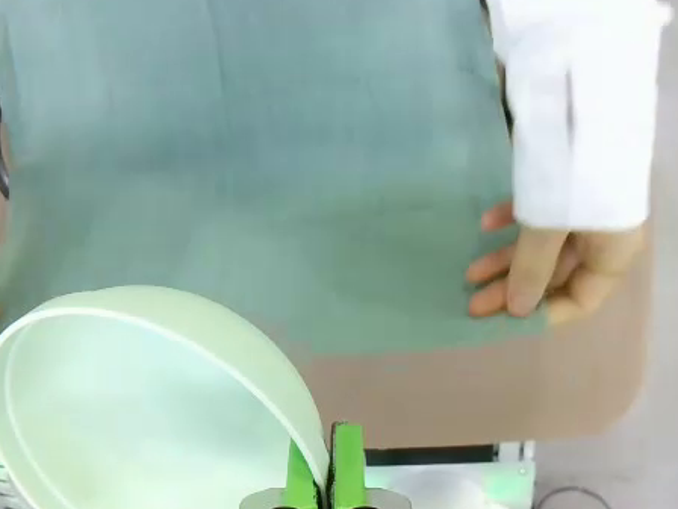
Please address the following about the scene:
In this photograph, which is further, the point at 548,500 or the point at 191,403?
the point at 548,500

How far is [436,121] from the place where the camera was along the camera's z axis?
14.90 inches

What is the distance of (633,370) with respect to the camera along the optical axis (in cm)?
39.2

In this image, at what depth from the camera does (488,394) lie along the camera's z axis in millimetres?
423

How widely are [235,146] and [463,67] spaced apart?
0.179 metres

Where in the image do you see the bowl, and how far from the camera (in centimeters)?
(132, 415), 17.1 centimeters

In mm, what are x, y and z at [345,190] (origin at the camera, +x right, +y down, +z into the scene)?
(5, -47, 403)

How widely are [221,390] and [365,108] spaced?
27.2 centimetres

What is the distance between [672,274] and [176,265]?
1.208 meters

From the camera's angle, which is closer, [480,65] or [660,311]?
[480,65]

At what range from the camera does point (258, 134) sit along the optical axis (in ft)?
1.334

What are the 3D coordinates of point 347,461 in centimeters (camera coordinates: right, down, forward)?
(0.2, 5.0, 12.7)

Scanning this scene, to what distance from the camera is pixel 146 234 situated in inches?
17.32

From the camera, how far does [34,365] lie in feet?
0.509

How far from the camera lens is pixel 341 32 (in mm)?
377

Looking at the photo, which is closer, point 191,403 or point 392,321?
point 191,403

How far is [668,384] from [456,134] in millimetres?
1243

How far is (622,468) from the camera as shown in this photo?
1.329m
